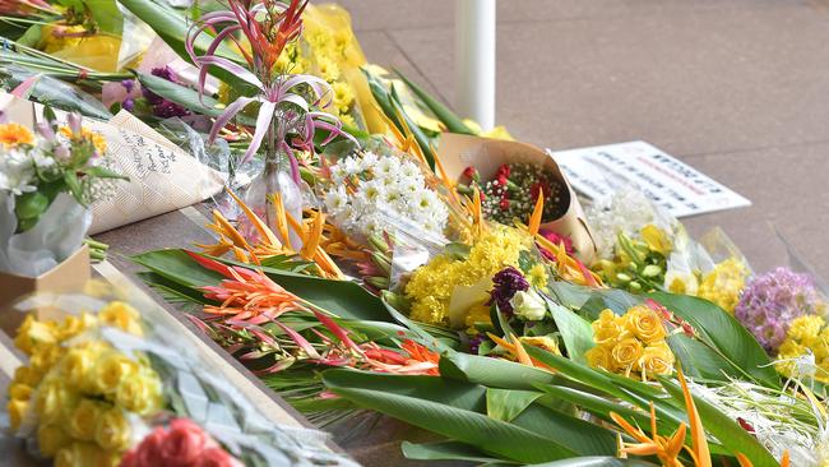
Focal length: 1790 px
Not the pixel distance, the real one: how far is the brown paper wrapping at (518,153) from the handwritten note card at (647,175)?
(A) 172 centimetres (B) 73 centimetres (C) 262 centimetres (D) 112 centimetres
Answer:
D
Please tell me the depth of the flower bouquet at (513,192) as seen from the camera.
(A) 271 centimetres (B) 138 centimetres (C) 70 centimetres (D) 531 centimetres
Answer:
A
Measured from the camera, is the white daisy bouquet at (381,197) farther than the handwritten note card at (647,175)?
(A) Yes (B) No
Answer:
B
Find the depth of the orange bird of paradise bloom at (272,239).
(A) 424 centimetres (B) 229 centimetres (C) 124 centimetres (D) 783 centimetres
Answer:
B
